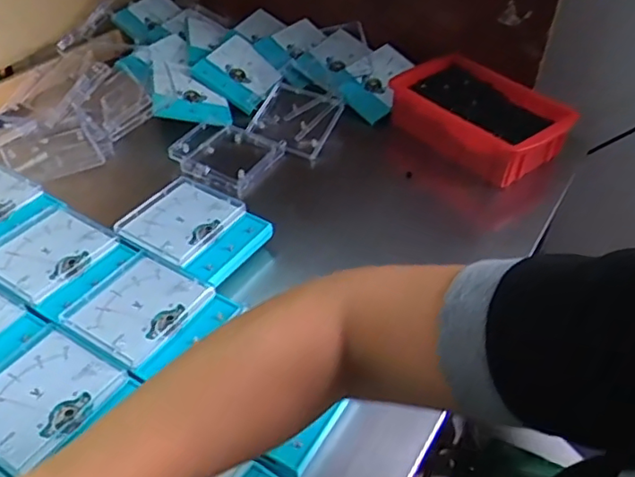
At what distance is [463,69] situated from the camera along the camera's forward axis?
0.790m

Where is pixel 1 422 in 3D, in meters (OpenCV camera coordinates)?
(-0.220, 0.128, 0.416)

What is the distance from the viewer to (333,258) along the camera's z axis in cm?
67.8

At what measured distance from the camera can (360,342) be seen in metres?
0.318

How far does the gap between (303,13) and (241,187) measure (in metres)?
0.466

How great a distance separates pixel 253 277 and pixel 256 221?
5.8cm

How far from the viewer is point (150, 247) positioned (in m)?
0.546

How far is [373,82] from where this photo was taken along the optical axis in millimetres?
800

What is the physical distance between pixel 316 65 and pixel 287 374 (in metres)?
0.593

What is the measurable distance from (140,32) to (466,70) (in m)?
0.462

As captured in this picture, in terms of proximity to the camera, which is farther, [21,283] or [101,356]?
[21,283]

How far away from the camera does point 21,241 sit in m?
0.545

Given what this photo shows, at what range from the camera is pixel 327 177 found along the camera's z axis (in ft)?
2.350

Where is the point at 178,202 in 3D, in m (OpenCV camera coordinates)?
(-0.138, -0.036, 0.592)

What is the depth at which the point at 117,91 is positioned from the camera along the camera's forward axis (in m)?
0.763

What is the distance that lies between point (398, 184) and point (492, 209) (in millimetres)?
119

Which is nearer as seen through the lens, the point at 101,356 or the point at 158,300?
the point at 101,356

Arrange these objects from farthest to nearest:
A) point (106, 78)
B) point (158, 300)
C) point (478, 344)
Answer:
1. point (106, 78)
2. point (158, 300)
3. point (478, 344)

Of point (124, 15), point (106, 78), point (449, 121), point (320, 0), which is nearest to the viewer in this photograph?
point (449, 121)

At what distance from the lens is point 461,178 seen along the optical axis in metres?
0.698

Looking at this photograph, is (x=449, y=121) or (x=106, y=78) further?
(x=106, y=78)

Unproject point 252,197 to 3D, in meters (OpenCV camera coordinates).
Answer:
(-0.074, -0.046, 0.677)

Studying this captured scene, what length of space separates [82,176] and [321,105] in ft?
0.981
